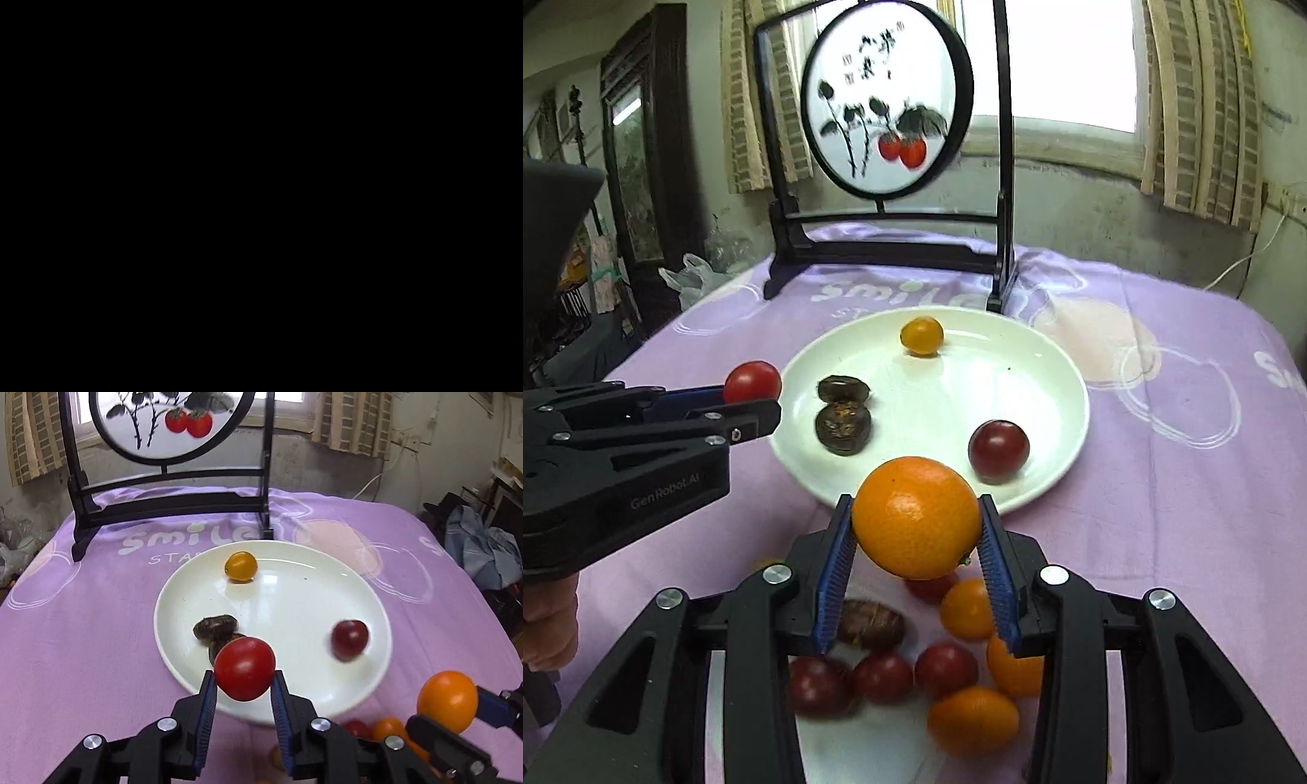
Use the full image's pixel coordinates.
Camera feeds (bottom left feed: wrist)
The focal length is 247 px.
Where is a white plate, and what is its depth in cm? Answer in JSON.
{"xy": [312, 681], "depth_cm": 22.8}
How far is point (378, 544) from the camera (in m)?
0.394
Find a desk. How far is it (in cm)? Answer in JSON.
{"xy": [85, 635], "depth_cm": 25.3}
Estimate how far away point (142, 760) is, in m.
0.060
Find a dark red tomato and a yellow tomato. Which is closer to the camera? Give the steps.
Dark red tomato: pixel (349, 639), depth ≈ 22.1 cm
Yellow tomato: pixel (241, 566), depth ≈ 29.9 cm
Depths: 22.1 < 29.9
Closer: dark red tomato
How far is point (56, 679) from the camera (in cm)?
21.1
